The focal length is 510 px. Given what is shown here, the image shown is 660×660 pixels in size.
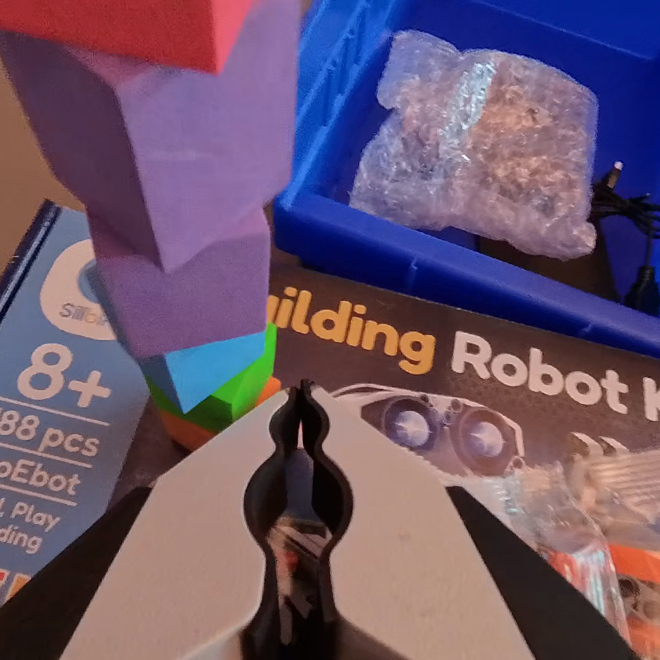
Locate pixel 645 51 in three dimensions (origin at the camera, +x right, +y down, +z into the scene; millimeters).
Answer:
(212, -179, 413)

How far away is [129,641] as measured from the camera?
0.058 m

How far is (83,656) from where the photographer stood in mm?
56

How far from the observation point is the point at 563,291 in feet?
0.747

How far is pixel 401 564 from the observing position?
7.4 cm

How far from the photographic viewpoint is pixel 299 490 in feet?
0.512

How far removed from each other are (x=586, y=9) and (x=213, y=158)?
1.390 ft

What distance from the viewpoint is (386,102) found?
27.5 centimetres

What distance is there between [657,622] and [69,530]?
176 mm

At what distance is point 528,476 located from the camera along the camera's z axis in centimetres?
16.6

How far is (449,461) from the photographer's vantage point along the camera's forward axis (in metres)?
0.170

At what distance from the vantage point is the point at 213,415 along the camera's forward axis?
0.132 m

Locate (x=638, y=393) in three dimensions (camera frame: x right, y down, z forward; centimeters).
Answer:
(11.4, 2.7, 19.6)

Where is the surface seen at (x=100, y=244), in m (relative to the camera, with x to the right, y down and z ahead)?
(-0.036, -0.012, 0.081)
